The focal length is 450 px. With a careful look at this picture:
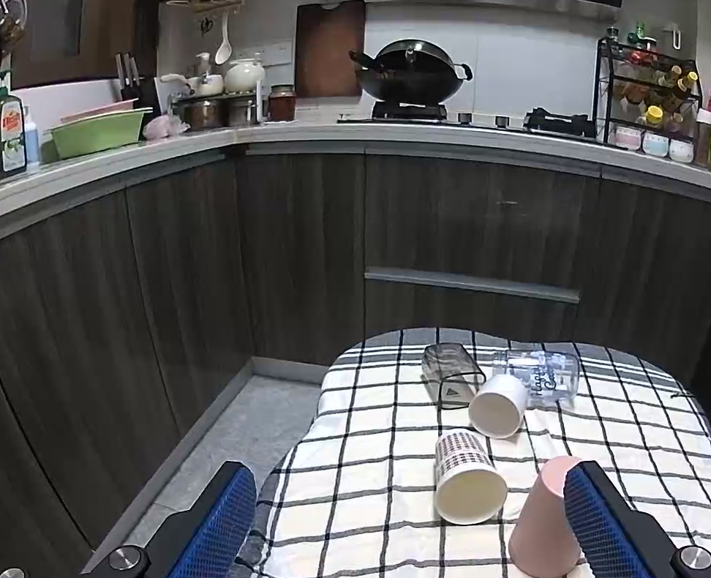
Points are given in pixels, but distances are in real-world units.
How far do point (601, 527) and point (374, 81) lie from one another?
134.7cm

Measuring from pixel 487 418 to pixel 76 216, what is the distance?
2.516ft

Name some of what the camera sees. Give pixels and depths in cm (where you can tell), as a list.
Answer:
- white cup (497,403): 51.3 cm
- patterned cup (466,475): 38.8 cm
- curved countertop (298,133): 113.7 cm
- clear printed glass (543,377)
- dark clear cup (452,374)

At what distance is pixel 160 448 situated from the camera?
99.8cm

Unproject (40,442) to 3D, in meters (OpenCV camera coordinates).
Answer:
(-0.580, 0.247, 0.630)

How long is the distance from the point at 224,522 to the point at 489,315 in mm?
1174

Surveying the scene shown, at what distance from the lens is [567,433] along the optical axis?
20.63 inches

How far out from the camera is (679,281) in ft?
3.223

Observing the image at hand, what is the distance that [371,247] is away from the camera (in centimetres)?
122.2

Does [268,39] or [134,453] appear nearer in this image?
[134,453]

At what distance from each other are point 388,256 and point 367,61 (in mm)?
535

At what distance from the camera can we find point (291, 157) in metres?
1.186

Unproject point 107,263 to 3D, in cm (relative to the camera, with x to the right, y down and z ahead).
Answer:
(-50.1, -6.5, 80.7)

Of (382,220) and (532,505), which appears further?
(382,220)

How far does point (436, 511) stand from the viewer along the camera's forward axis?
421mm

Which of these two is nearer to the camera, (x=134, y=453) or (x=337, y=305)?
(x=134, y=453)

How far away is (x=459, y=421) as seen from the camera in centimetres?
56.2

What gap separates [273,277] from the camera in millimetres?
1342
